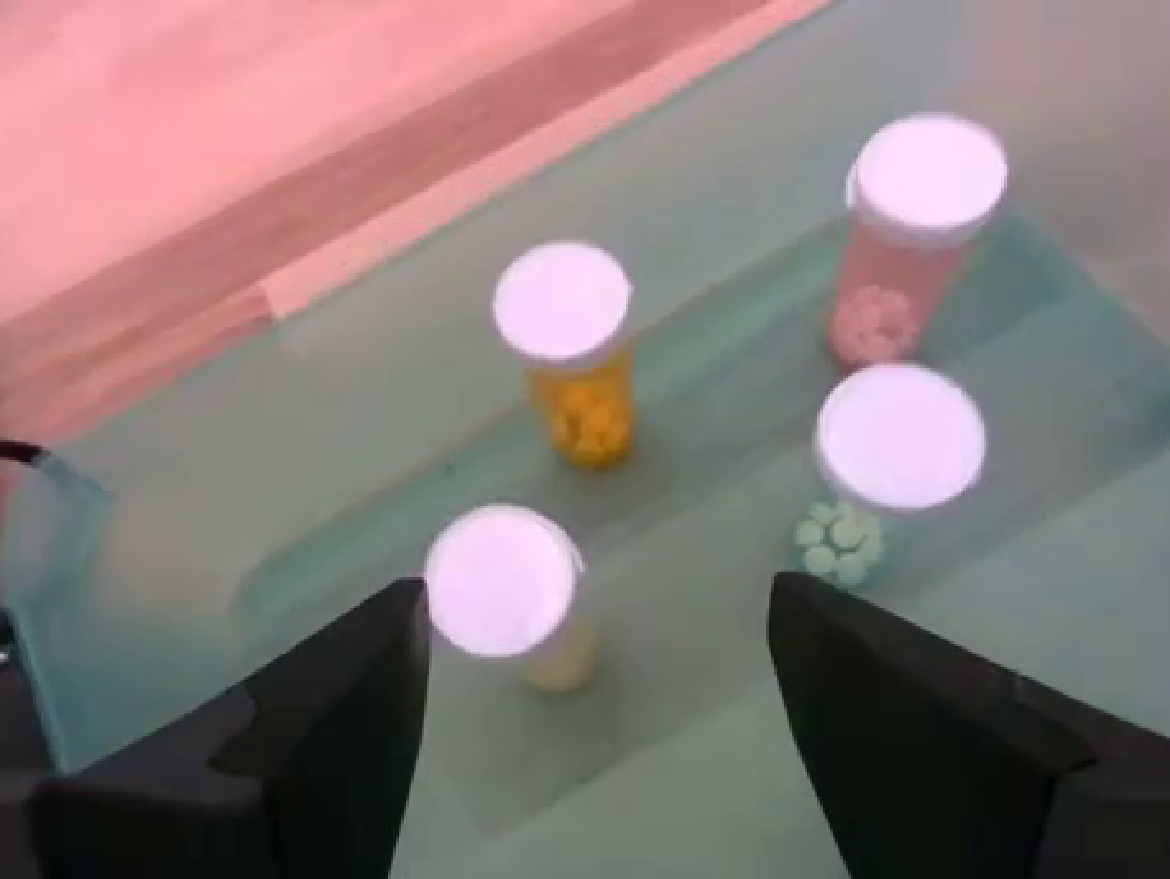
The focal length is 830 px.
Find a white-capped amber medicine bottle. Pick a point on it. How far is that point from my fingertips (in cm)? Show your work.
Where the fingertips would meet: at (595, 613), depth ≈ 11.0 cm
White-capped amber medicine bottle: at (565, 282), depth ≈ 16.6 cm
Ahead = object depth - fingertip depth = 16.6 - 11.0 = 5.6 cm
Right of the fingertips ≈ -0.1 cm
Down from the fingertips ≈ -5.6 cm
Straight-line distance = √(ahead² + right² + down²) = √(5.6² + (-0.1)² + (-5.6)²) = 7.9 cm
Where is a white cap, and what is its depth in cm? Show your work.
Position in the image: (900, 420)
Edges: (816, 439), (984, 439)
Size in pixels = 984 - 816 = 168 px
True size ≈ 2.8 cm
Depth = focal length × true size / size in pixels = 830 × 2.8 / 168 = 13.8 cm
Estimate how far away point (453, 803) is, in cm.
19.1
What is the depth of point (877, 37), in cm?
25.2
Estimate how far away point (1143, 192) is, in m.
0.216
